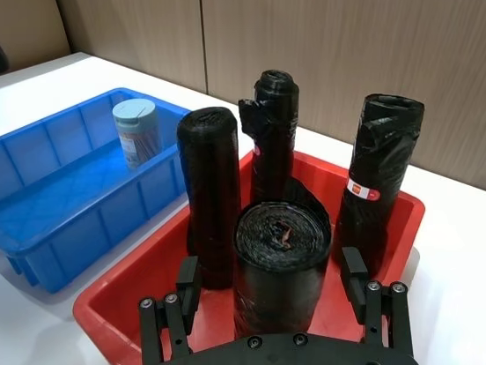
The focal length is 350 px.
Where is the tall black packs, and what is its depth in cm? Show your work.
Position in the image: (213, 193)
Opposite edges: (188, 199), (241, 197)
Size in the image = √((241 - 188)² + (199 - 197)²) = 53 px
Actual size ≈ 3.9 cm
Depth = focal length · actual size / size in the image = 350 · 3.9 / 53 = 25.8 cm
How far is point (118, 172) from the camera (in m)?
0.442
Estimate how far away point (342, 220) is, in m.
0.311
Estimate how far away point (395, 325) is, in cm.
12.5
